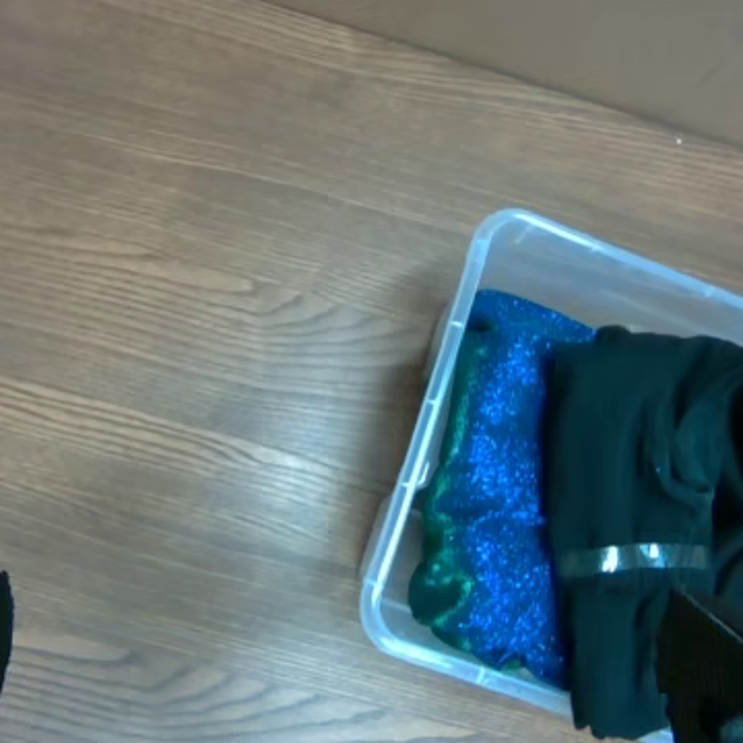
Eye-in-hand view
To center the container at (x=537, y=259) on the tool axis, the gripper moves 5.4 inches right and 2.2 inches down.
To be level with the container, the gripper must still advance 14.4 inches.
